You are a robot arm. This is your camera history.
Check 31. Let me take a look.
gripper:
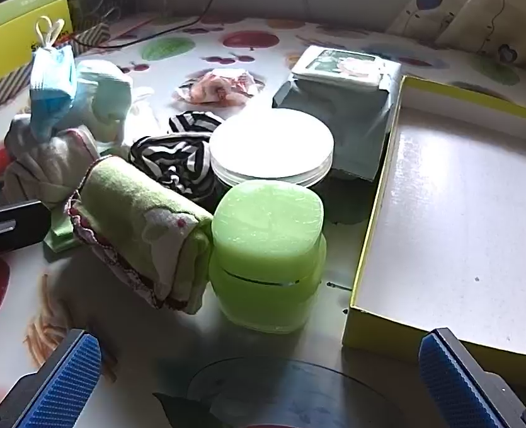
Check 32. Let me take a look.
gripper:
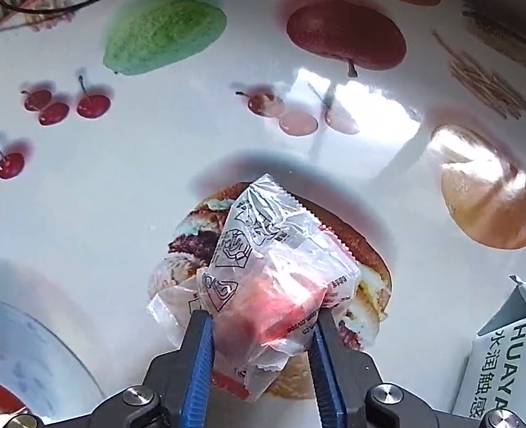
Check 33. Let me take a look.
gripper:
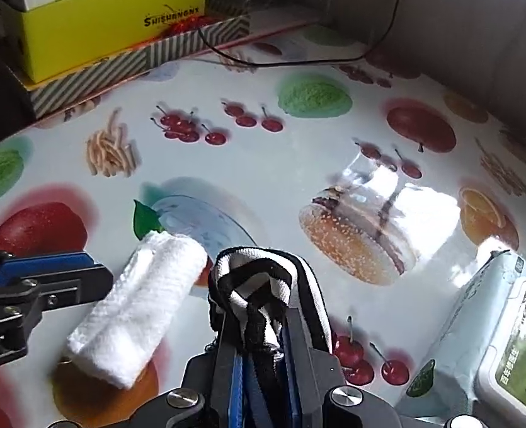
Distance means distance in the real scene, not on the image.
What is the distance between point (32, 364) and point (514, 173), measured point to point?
47.9 centimetres

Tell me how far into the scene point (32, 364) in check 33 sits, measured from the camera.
19.5 centimetres

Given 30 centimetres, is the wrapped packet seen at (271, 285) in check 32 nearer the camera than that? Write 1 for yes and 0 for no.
1

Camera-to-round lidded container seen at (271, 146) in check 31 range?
21.0 centimetres

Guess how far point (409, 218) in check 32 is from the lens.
17.4 centimetres

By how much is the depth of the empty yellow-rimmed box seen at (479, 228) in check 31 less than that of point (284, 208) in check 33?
6.0 centimetres

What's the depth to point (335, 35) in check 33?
54.8 centimetres

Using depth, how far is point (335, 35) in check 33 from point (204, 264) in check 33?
45.9 centimetres

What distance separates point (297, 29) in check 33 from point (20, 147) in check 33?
42.6 centimetres

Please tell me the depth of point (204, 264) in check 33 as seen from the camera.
24.4 centimetres

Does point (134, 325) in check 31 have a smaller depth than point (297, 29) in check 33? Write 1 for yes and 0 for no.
1

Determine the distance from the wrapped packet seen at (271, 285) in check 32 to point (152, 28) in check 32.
20.6 centimetres

